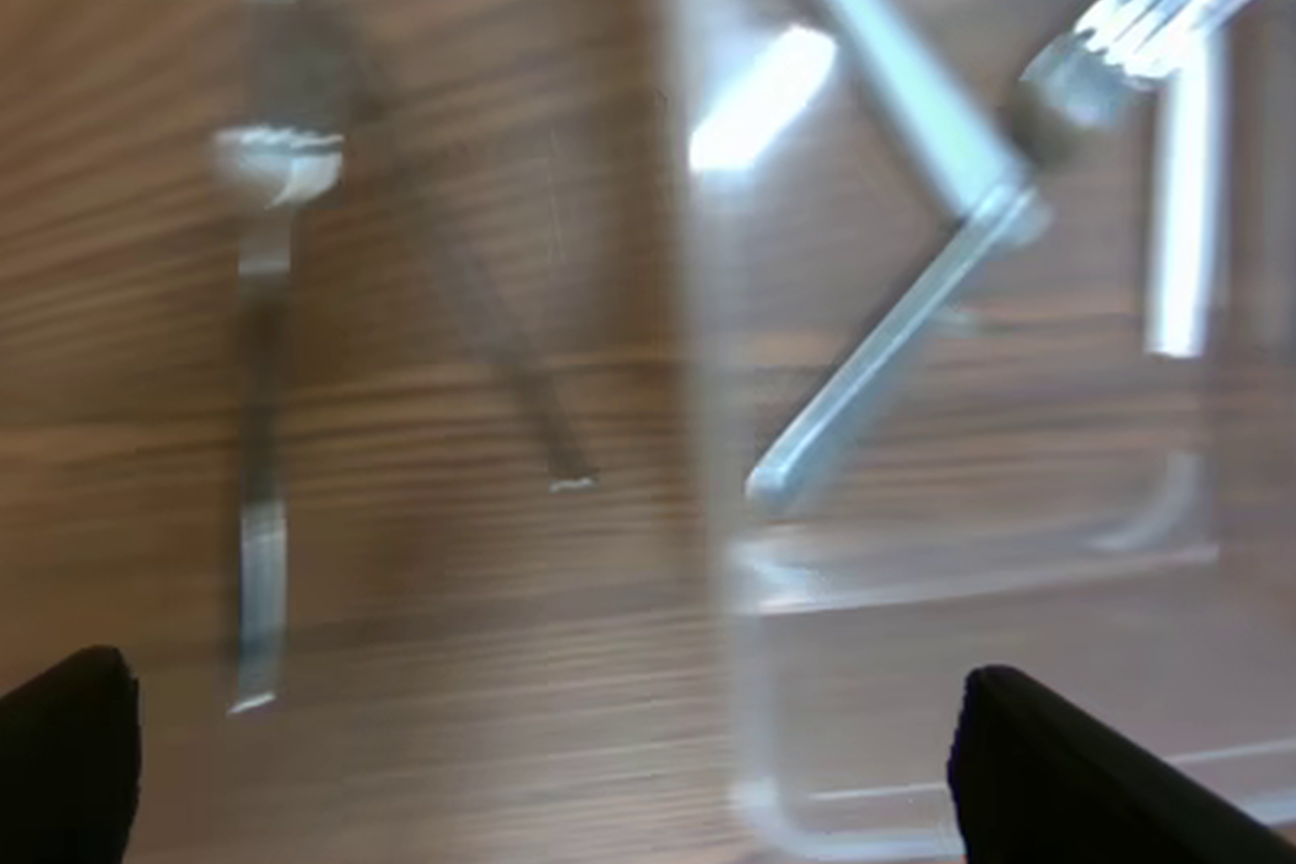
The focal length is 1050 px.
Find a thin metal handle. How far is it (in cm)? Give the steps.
Pixel: (801, 459)
Edges: (761, 508), (1027, 189)
Size in pixels = sqrt((1027 - 761)^2 + (508 - 189)^2) = 415 px
True size: about 12.3 cm
Depth = focal length * true size / size in pixels = 1050 * 12.3 / 415 = 31.1 cm
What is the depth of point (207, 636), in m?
0.31
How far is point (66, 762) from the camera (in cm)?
8.1
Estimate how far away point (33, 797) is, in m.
0.08
